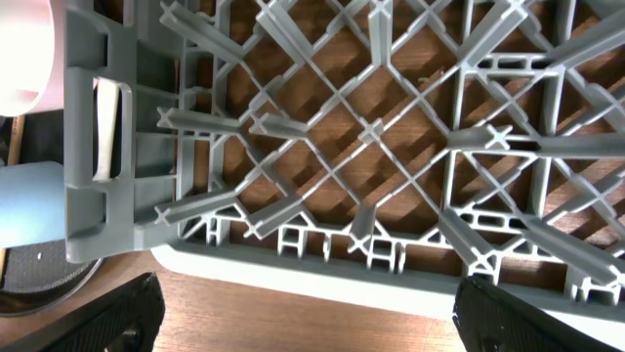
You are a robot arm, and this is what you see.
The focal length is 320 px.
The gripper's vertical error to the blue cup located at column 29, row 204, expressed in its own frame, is 2 inches down.
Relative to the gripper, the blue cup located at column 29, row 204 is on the left.
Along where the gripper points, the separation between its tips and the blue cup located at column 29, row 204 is 6 inches.
